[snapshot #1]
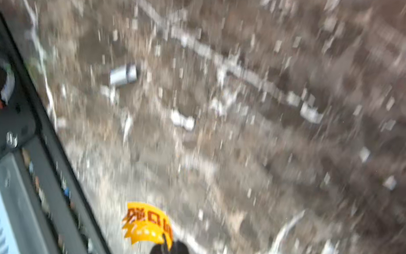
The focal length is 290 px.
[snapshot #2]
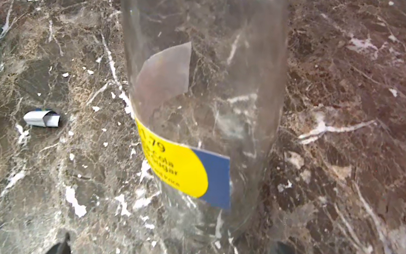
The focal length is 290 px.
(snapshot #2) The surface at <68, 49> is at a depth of 0.35 metres.
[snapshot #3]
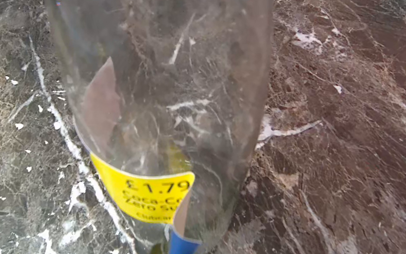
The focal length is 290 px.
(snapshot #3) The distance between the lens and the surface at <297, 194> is 0.23 metres.
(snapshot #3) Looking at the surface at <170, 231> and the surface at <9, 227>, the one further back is the surface at <9, 227>.
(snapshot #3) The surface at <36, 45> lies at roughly 0.30 metres from the camera.
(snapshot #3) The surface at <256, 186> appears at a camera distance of 0.23 metres.
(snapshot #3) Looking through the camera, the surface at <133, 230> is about 0.21 metres away.
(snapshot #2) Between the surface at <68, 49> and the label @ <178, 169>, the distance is 0.28 metres.
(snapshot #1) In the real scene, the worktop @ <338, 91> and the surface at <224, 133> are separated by 0.12 metres, point to point.
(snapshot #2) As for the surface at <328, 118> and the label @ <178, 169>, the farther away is the surface at <328, 118>.
